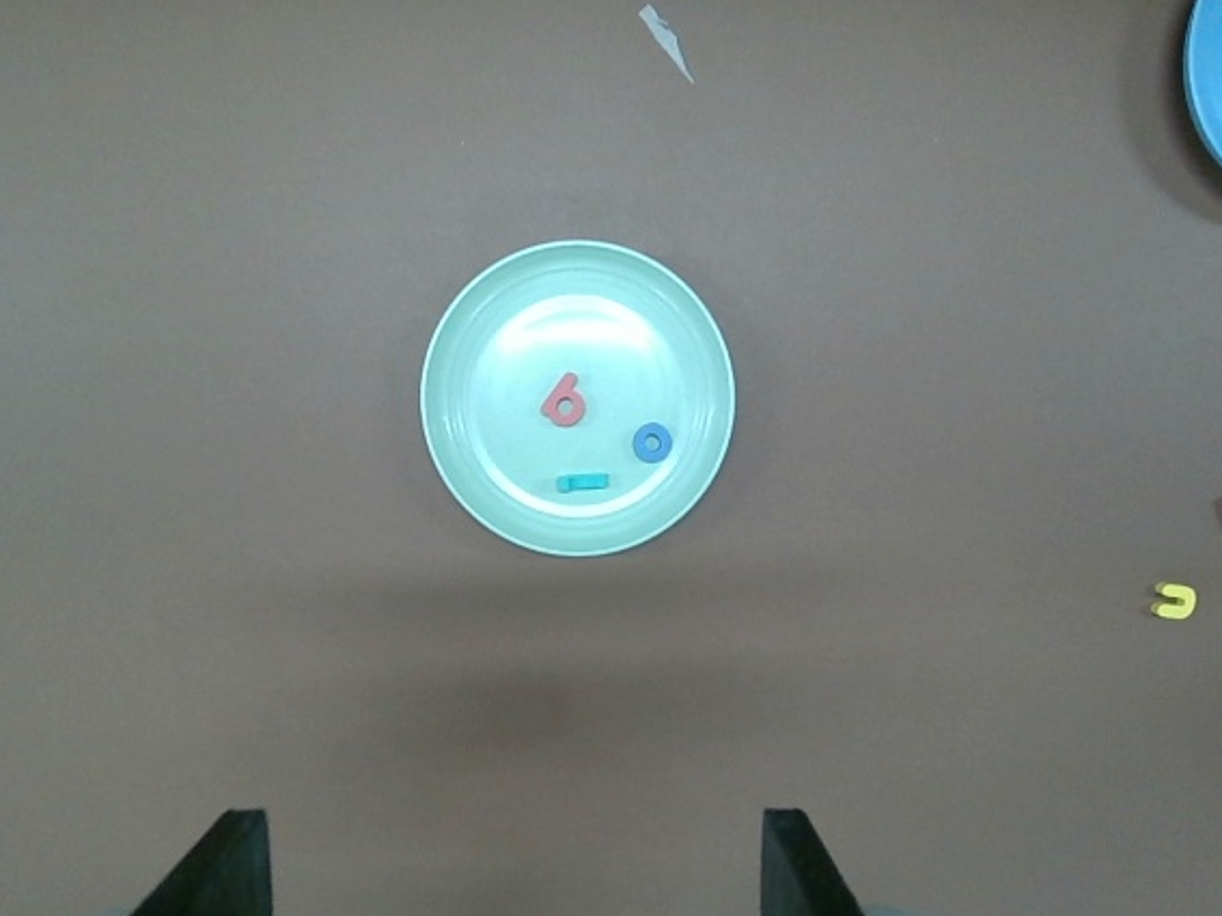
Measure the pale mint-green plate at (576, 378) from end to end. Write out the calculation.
True span ≈ 19.6 cm
Endpoints: (577, 242), (577, 554)
Apparent span = 554 − 242 = 312 px
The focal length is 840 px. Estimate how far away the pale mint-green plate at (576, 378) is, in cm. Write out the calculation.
Depth = focal length × true span / apparent span = 840 × 19.6 / 312 = 52.8 cm
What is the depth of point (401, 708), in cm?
58.0
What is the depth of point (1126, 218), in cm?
53.3
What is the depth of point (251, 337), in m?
0.545
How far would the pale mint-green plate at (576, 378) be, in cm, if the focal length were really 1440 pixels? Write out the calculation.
Depth = focal length × true span / apparent span = 1440 × 19.6 / 312 = 90.5 cm
